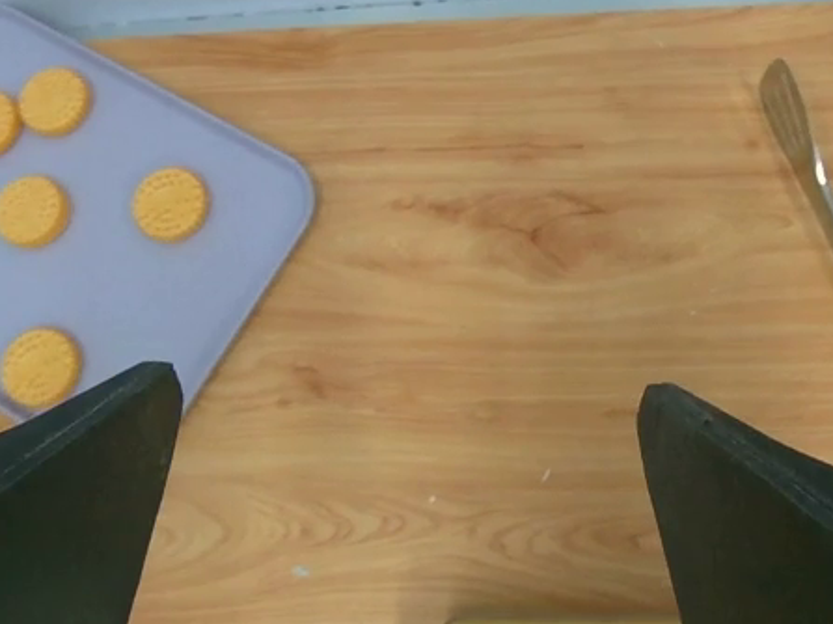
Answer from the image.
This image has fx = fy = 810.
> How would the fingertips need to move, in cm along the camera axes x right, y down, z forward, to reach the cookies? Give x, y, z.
(-24.5, -6.9, 37.1)
